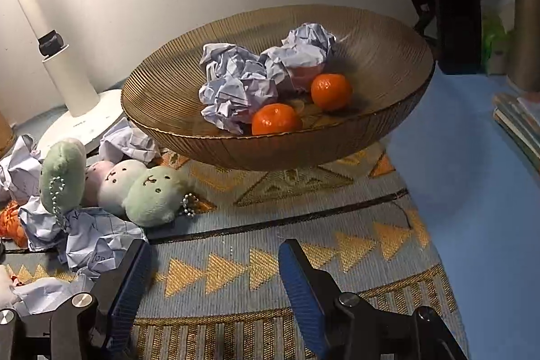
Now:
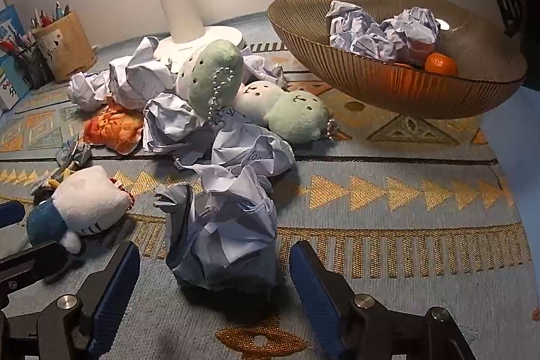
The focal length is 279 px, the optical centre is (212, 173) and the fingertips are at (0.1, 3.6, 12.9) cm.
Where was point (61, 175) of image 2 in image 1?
out of view
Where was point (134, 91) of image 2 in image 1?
[19, 191]
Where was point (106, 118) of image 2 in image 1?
[8, 213]
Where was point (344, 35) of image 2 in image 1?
[214, 84]
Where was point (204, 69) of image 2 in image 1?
[43, 180]
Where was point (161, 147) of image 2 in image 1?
[40, 246]
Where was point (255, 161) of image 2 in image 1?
[98, 263]
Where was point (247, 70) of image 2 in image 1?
[117, 148]
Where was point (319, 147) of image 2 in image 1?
[181, 224]
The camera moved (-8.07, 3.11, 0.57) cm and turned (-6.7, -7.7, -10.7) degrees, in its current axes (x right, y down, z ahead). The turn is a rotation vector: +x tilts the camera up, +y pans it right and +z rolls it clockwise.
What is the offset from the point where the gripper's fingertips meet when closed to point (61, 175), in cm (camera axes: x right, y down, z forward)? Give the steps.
In image 1: out of view, so can't triangulate
Estimated depth ≈ 23.3 cm
Right of the camera ≈ -14.1 cm
Down from the camera ≈ 0.1 cm
From the fingertips = (right, down, depth) − fingertips = (-14.1, 0.1, 23.3) − (0.1, 3.6, 12.9) = (-14.2, -3.5, 10.4) cm
Would closing now pinch that exact spot? no
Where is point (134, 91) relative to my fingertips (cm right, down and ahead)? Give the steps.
In image 1: (19, 191)
Lens distortion: too large to triangulate
Estimated depth ≈ 23.5 cm
Right of the camera ≈ -6.9 cm
Down from the camera ≈ -7.3 cm
From the fingertips = (right, down, depth) − fingertips = (-6.9, -7.3, 23.5) − (0.1, 3.6, 12.9) = (-7.0, -10.9, 10.6) cm
Would closing now pinch that exact spot? no
